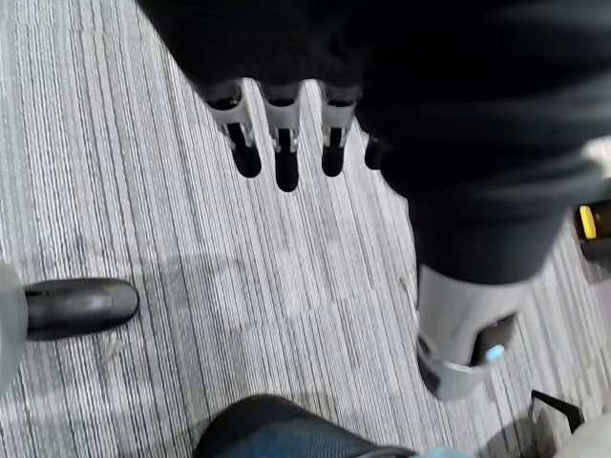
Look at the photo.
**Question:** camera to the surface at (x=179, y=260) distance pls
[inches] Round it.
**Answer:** 16 inches.

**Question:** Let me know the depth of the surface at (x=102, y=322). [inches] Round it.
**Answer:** 13 inches.

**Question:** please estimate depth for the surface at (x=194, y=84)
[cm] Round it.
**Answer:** 8 centimetres.

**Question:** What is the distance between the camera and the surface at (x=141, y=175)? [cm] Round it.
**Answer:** 40 centimetres.

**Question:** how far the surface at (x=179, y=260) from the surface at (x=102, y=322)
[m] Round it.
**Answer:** 0.11 metres.

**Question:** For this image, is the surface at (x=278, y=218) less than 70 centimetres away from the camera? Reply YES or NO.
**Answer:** YES.

